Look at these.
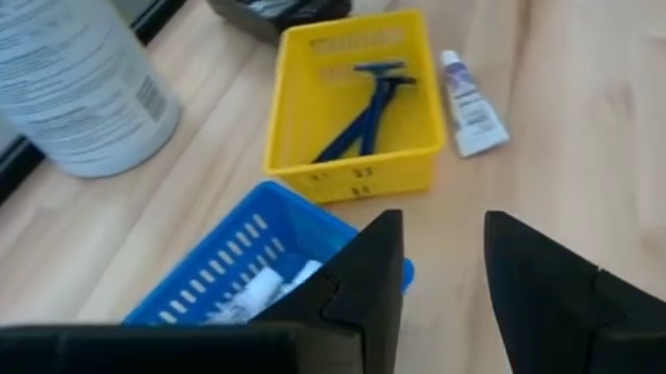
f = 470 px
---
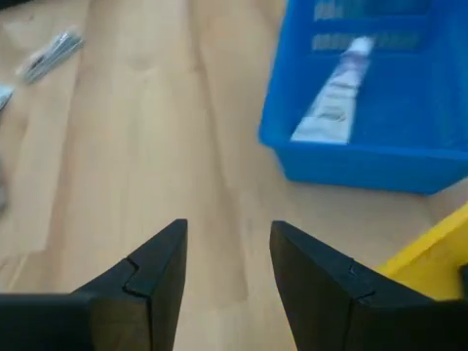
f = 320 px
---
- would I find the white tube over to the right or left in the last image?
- Right.
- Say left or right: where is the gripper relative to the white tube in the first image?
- Left.
